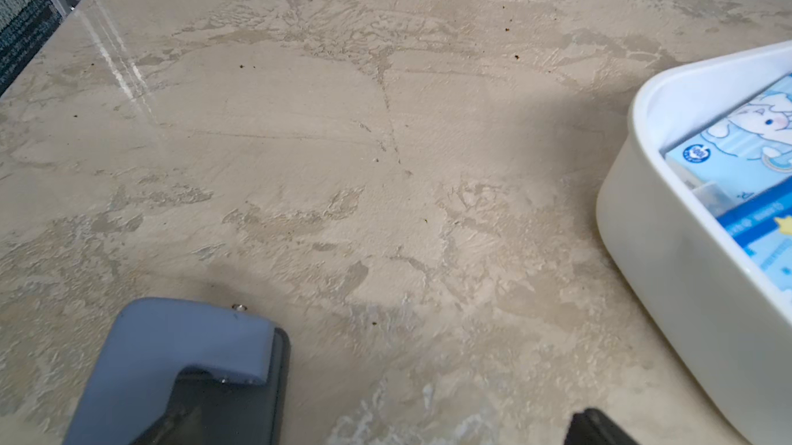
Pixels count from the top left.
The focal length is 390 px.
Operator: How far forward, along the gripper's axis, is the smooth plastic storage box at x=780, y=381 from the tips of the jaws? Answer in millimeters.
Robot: Around 21 mm to go.
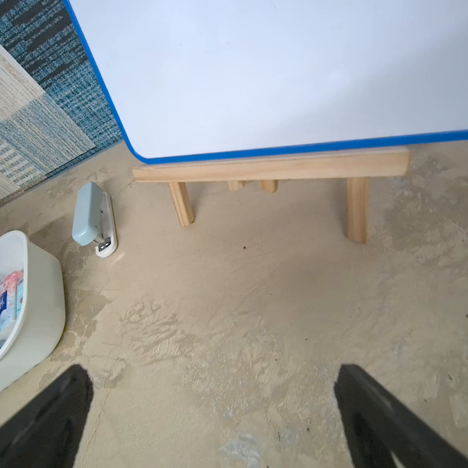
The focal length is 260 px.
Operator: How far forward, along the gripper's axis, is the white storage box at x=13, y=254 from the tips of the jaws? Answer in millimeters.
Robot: Around 246 mm to go.
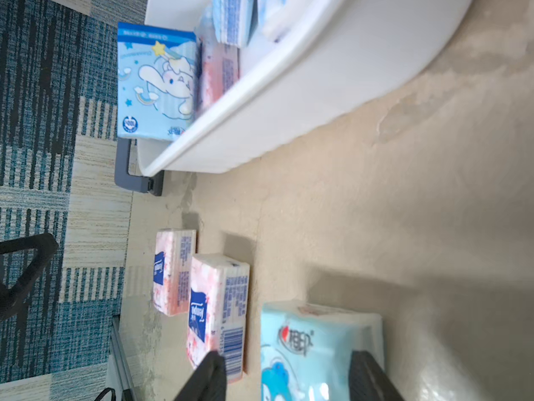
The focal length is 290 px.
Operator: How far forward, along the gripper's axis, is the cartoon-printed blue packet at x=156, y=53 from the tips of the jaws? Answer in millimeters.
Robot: Around 167 mm to go.
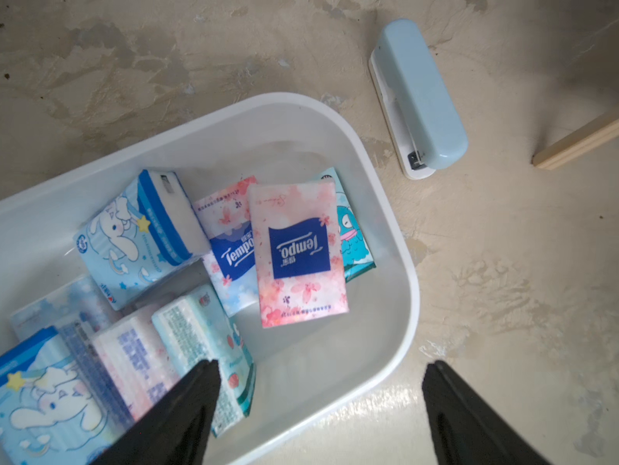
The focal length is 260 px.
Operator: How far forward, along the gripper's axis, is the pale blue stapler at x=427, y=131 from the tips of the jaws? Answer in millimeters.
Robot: Around 119 mm to go.
